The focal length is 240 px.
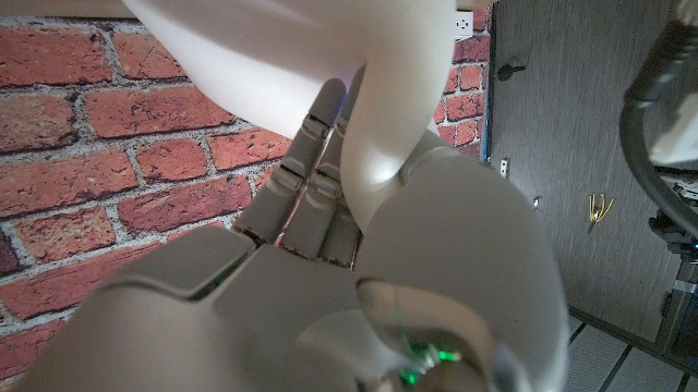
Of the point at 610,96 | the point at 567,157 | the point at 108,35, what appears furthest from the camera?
the point at 567,157

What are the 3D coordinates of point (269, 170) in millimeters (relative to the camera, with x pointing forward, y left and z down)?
(464, 161, -60)

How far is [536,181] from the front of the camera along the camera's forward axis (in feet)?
5.089

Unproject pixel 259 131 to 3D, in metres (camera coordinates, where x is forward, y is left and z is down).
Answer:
(0.440, 0.172, -0.123)

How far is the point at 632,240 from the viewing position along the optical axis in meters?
1.275

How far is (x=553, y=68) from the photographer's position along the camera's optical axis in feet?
4.417

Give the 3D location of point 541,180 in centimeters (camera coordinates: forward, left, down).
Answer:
(152.6, -117.9, -14.2)

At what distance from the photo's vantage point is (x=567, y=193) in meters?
1.436

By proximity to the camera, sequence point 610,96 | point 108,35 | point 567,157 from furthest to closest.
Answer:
point 567,157 > point 610,96 > point 108,35

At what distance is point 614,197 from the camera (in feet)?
4.209

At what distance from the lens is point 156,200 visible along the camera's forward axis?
38.4 cm

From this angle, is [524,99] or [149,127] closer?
[149,127]

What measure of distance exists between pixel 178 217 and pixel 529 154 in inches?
72.66

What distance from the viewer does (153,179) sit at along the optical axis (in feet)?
1.234

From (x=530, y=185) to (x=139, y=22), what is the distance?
1.920 metres

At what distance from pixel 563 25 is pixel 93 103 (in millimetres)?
1880

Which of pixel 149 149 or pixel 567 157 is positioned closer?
pixel 149 149

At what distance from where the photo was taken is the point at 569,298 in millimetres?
1583

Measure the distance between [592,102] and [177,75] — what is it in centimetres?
177.6

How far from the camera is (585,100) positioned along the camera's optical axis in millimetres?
1280

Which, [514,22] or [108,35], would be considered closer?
[108,35]

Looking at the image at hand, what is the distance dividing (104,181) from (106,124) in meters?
0.074

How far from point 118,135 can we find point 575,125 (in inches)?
73.52
